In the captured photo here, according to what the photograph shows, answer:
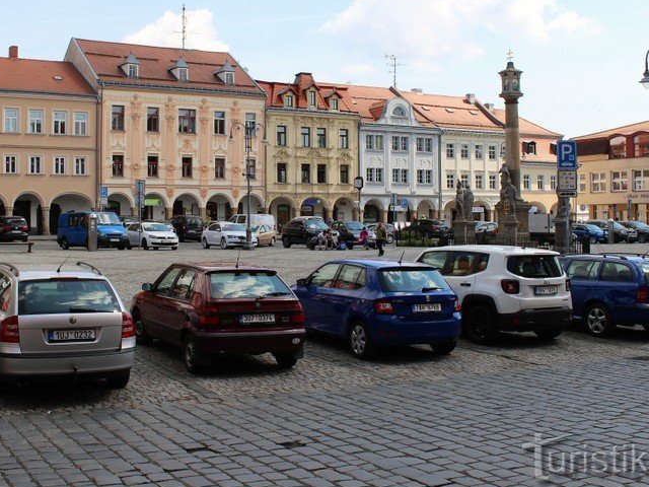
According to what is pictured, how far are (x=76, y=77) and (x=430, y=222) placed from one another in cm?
2794

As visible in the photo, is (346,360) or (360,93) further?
(360,93)

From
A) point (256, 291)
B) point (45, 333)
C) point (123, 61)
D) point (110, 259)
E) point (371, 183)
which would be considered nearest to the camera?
point (45, 333)

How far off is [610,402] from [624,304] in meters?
5.76

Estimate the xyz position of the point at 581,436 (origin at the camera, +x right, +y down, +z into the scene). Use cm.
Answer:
(243, 182, 820)

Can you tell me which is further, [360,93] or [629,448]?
[360,93]

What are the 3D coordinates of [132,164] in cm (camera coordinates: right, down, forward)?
(-1377, -563, 6001)

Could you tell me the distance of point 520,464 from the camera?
7.27 meters

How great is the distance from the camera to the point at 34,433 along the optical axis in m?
8.10

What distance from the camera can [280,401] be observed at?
9.85 m

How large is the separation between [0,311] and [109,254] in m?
28.3

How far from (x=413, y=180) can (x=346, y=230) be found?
1068 inches

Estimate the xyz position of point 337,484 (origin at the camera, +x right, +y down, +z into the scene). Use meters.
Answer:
(0.09, 1.86, 6.66)

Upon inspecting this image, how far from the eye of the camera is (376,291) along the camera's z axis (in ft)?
40.7

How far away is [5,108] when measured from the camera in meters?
55.6

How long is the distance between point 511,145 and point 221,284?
34.8m

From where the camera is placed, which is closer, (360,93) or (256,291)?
(256,291)

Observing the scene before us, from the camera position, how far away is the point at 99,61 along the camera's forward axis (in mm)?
60794

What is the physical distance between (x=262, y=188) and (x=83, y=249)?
2606 centimetres

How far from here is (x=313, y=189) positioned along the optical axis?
6914 cm

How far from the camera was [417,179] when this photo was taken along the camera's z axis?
7507 centimetres

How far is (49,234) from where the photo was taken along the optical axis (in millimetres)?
56882

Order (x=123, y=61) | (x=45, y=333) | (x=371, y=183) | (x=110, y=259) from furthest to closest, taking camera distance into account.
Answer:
(x=371, y=183)
(x=123, y=61)
(x=110, y=259)
(x=45, y=333)
